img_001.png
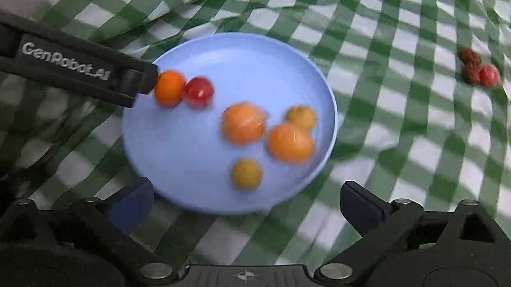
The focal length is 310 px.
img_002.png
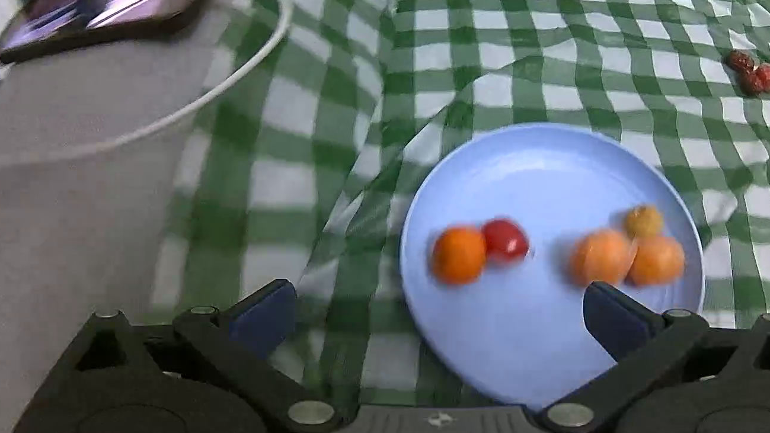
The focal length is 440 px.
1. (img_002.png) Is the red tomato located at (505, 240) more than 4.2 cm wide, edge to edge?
no
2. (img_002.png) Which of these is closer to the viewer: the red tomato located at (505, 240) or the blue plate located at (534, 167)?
the red tomato
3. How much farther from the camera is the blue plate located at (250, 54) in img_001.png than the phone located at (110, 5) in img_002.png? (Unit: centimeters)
15.3 cm
